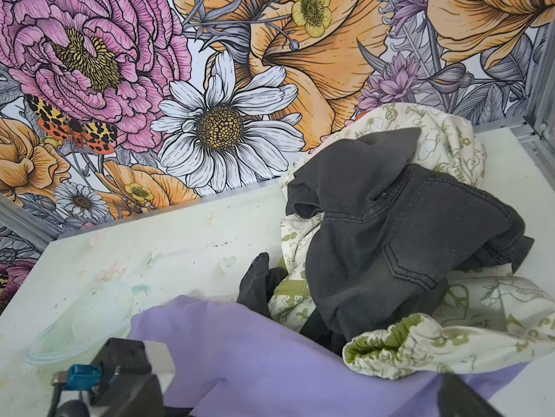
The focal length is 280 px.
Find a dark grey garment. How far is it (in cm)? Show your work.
Position in the image: (409, 225)
Opposite edges: (307, 252), (486, 192)
Apparent size = sqrt((486 - 307)^2 + (252 - 192)^2) = 189 px
True size ≈ 20.0 cm
Depth = focal length * true size / apparent size = 280 * 20.0 / 189 = 29.6 cm
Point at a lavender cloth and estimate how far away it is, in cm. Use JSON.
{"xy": [288, 408], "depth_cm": 26.5}
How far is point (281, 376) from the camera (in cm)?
27.6
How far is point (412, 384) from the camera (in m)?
0.237
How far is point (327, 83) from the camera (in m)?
0.488
